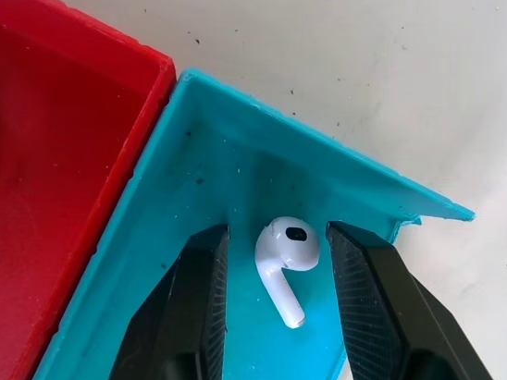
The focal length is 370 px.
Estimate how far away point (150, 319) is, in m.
0.063
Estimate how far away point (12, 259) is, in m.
0.097
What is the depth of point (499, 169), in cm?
13.4
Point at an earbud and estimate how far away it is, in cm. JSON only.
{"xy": [288, 245], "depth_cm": 9.9}
